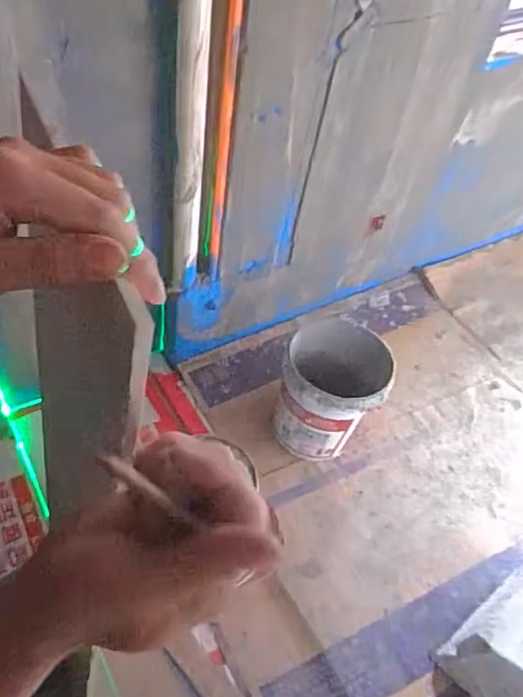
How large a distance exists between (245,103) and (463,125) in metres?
0.947

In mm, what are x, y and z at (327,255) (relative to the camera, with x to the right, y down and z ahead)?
(218, -328, 2011)

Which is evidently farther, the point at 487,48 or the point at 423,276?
the point at 423,276

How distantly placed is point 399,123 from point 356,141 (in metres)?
0.172

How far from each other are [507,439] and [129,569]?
1.997m

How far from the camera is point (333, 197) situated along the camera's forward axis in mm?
1815

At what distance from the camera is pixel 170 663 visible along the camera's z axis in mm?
1338

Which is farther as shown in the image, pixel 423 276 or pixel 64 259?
pixel 423 276

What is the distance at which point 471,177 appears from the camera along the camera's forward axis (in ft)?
7.456

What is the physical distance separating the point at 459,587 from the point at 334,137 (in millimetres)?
1351

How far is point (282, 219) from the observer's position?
171.2 cm

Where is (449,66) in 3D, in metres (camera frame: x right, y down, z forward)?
(0.518, -0.801, 1.679)

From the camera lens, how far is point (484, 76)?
1824 millimetres

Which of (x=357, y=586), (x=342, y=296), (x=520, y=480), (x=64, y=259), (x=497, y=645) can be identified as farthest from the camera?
(x=342, y=296)

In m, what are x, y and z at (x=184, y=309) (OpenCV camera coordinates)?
(-0.276, -0.123, 1.742)

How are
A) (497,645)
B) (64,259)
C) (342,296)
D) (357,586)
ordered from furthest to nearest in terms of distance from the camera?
(342,296) > (357,586) > (497,645) > (64,259)

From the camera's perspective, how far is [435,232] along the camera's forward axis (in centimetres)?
240.8

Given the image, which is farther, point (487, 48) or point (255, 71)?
point (487, 48)

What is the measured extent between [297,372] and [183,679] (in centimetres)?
90.4

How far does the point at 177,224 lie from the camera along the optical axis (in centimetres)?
155.6

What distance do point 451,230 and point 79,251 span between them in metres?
2.494

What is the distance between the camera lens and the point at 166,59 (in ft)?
4.203

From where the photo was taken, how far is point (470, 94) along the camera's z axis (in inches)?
72.56
